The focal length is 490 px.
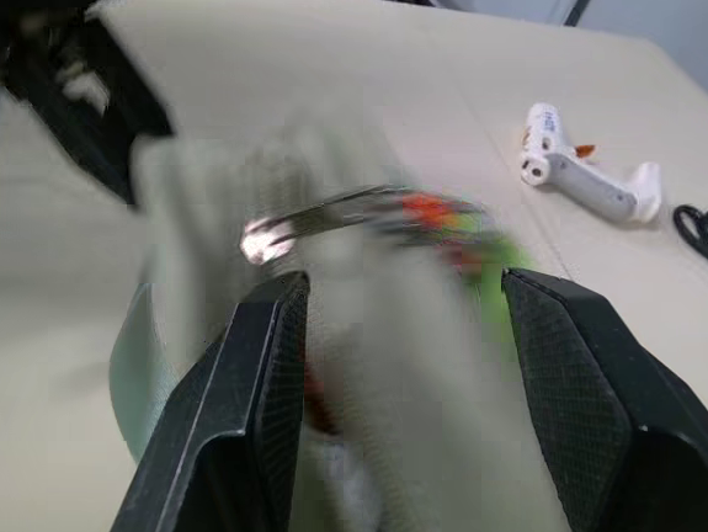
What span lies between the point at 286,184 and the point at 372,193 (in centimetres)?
2.5

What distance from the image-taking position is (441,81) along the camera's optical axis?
19.77 inches

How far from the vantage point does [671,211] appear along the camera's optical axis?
434 millimetres

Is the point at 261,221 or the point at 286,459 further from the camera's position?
the point at 261,221

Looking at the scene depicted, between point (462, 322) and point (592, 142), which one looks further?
point (592, 142)

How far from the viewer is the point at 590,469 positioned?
0.213ft

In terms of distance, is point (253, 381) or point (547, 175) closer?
point (253, 381)

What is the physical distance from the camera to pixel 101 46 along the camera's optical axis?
16.0 centimetres

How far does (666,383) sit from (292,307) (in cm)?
5.6

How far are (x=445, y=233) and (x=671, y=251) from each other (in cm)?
36.7

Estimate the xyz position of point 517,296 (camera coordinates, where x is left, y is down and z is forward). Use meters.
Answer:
(-0.034, 0.006, 0.099)

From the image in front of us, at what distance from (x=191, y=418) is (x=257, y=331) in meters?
0.02

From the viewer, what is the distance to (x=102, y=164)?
14.3cm

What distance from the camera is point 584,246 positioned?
1.241 ft

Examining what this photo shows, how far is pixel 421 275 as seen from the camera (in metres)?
0.12

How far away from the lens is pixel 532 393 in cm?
8.4

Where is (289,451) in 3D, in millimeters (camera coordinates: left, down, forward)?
(9, 27, 72)

